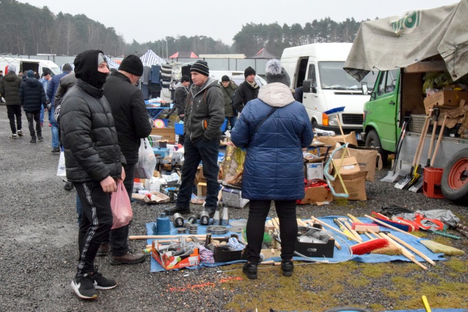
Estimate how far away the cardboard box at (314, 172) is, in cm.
765.2
